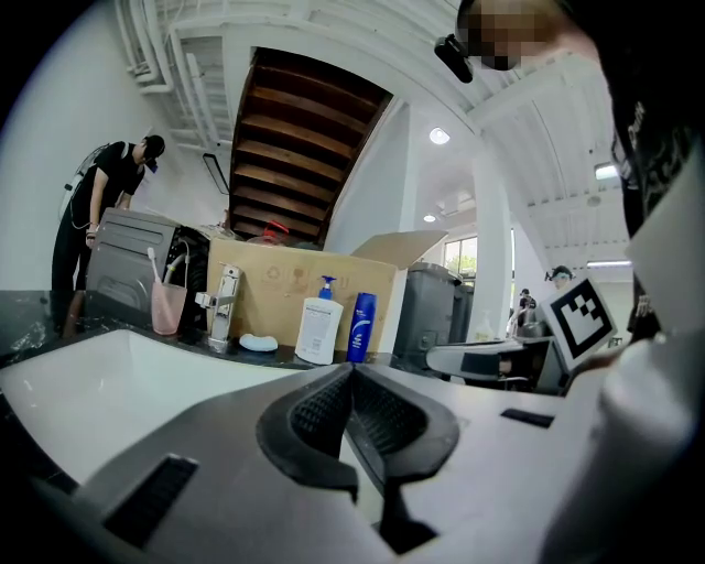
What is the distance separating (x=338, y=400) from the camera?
87mm

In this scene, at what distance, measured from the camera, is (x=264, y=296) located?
0.39m

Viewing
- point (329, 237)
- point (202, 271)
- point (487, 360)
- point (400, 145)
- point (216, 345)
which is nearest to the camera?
point (487, 360)

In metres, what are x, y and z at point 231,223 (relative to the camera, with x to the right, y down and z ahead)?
(-1.742, -0.850, 2.004)

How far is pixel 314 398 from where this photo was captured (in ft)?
0.23

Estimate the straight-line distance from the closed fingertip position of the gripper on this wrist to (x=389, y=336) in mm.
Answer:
742

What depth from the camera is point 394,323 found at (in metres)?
0.81

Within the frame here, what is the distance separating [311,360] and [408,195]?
949 millimetres

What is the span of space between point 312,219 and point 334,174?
0.69 metres

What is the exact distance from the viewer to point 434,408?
0.180 ft

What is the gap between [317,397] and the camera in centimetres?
7.1

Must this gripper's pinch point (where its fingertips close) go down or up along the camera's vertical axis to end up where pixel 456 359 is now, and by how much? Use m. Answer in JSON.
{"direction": "down", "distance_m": 0.020}

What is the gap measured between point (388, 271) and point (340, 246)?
51.99 inches

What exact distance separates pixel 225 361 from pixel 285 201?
2.13 meters

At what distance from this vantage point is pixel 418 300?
1.01 m

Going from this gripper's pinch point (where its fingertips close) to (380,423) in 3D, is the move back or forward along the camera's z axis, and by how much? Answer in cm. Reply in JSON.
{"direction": "back", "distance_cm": 3.5}

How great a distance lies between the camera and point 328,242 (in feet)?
7.65

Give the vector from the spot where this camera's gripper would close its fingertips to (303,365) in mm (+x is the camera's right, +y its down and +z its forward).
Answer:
(-116, 126, 220)

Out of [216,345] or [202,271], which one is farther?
[202,271]

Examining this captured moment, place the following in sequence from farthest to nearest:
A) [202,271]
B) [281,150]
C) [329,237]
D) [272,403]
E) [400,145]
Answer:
[329,237], [281,150], [400,145], [202,271], [272,403]

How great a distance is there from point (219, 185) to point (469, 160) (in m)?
4.02

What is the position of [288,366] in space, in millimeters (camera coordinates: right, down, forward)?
(-137, 176, 313)

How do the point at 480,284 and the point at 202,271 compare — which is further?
the point at 480,284

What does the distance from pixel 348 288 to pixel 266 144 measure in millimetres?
1948

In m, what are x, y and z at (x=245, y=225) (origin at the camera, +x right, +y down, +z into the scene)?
(-1.574, -0.830, 2.102)

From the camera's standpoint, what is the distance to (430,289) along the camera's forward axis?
105.6cm
